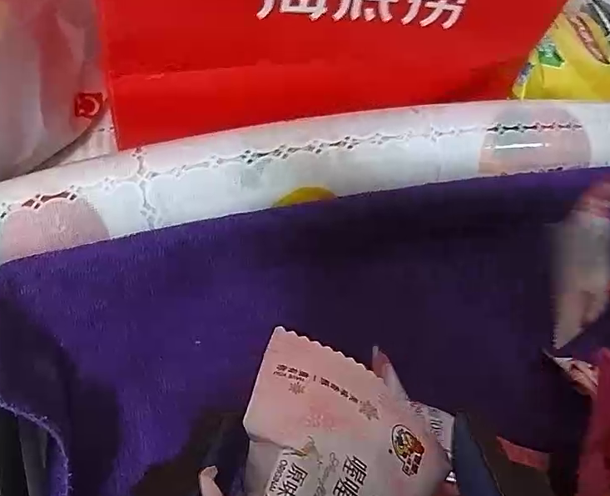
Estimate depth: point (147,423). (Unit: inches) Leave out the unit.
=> 6.7
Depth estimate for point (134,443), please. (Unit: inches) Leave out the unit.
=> 6.6
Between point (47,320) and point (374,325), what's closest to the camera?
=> point (47,320)
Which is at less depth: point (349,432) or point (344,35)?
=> point (349,432)
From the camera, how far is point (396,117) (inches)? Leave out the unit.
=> 8.7
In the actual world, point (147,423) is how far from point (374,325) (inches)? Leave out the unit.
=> 3.9
